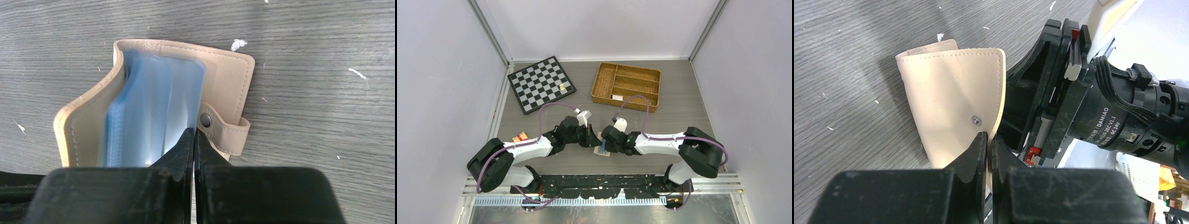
How far must the fingertips go to be at the card holder located at (228, 75)? (in cm) Digits only.
5.2
